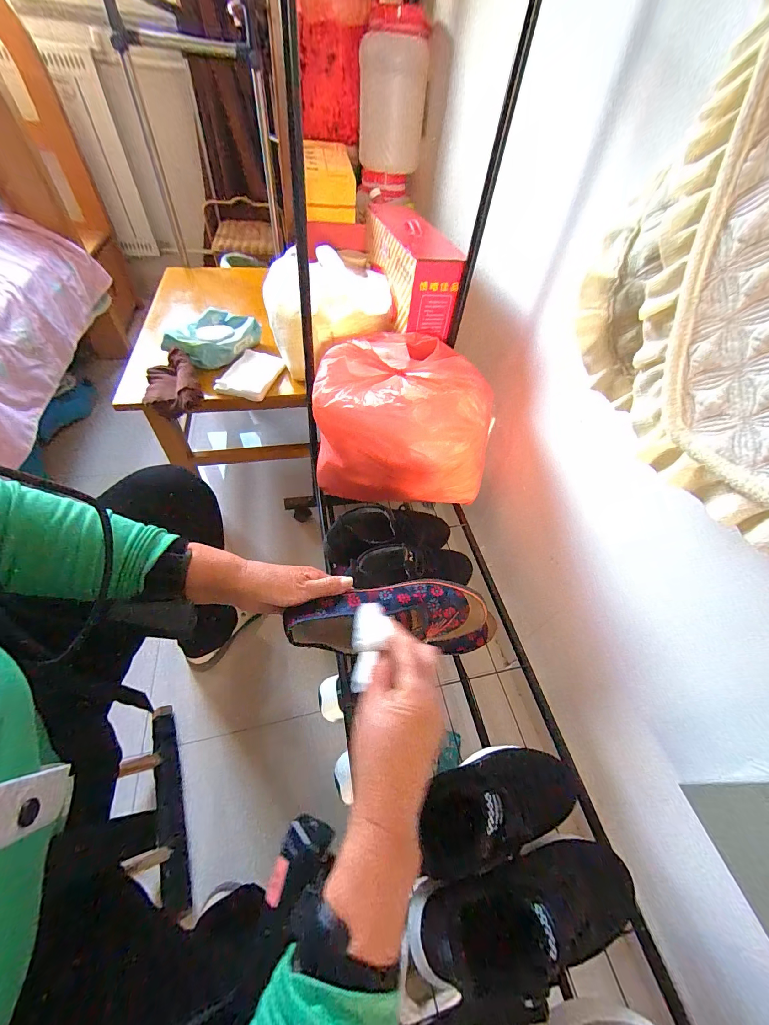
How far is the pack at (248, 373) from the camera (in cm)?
76.1
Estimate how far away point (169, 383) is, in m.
0.68
